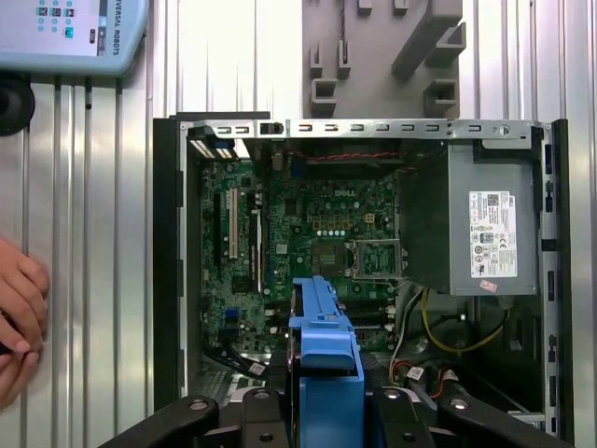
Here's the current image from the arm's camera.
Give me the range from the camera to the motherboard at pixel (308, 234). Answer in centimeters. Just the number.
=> 46.8
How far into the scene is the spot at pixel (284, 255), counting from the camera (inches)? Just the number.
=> 18.4
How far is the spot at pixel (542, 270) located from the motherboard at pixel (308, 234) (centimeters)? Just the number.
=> 25.0
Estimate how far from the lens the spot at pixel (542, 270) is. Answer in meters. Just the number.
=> 0.323
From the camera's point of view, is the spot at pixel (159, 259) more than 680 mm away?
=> no
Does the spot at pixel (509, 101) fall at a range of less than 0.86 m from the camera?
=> yes
